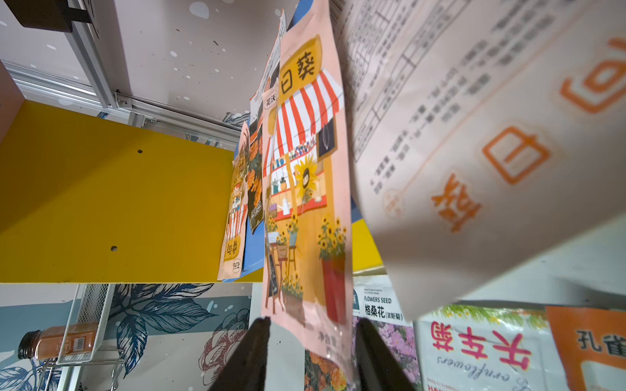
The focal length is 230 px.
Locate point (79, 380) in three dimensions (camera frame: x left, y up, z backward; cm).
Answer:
(50.7, -37.3, -49.3)

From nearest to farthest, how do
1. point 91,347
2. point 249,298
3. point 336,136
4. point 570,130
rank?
point 570,130, point 336,136, point 91,347, point 249,298

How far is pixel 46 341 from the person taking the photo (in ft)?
1.378

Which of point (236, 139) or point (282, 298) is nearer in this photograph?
point (282, 298)

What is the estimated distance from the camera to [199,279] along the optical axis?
1.006ft

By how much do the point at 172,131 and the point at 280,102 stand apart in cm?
65.4

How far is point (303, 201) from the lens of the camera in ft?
0.431

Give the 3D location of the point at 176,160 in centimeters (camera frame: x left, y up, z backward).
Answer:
(20.5, 4.9, -34.5)

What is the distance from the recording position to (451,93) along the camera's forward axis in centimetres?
6.4

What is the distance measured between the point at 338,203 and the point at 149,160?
1.090 ft

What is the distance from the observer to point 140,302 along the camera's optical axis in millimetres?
586

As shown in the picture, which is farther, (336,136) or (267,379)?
(267,379)

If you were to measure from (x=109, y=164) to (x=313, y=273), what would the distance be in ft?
1.092

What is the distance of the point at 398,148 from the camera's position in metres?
0.077

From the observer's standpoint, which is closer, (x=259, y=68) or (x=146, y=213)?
(x=146, y=213)

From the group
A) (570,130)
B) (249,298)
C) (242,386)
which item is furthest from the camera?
(249,298)

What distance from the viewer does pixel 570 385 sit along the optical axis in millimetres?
133

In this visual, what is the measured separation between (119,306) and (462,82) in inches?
30.54

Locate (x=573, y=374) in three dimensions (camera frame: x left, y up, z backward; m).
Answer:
(-0.144, -0.093, -0.131)

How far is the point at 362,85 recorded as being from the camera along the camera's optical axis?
99 mm

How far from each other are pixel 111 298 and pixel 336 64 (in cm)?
66.7

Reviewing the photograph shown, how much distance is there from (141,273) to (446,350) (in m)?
0.330

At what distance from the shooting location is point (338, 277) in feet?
0.320
